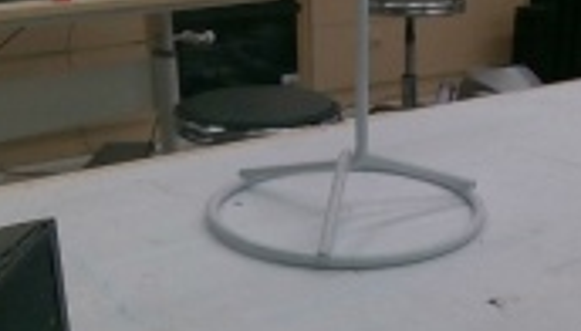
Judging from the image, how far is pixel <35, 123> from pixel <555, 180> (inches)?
67.1 inches

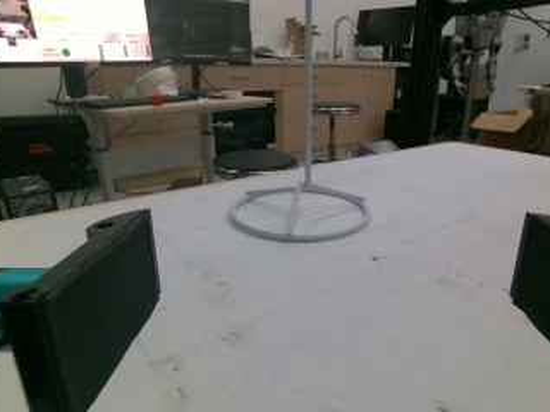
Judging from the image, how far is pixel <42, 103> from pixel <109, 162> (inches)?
51.9 inches

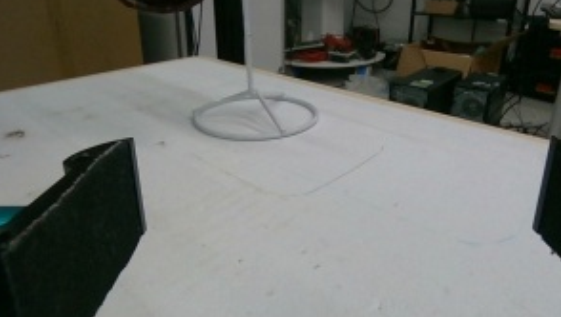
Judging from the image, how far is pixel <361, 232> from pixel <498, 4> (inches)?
118.3 inches

